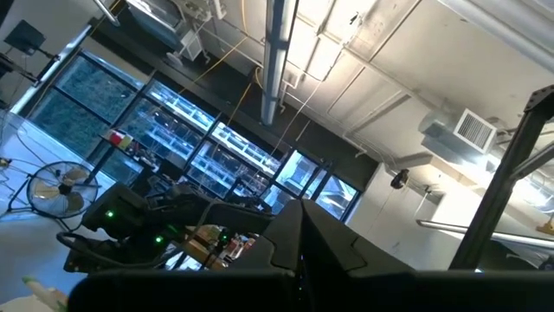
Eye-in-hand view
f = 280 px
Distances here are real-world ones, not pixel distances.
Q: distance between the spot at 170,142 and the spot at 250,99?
1.51m
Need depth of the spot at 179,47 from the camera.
4.32m
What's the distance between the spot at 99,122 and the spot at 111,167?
0.86m
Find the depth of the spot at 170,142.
4.54m
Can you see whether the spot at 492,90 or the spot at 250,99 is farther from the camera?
The spot at 250,99
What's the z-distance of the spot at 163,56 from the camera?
4.89m
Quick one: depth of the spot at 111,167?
4.21m
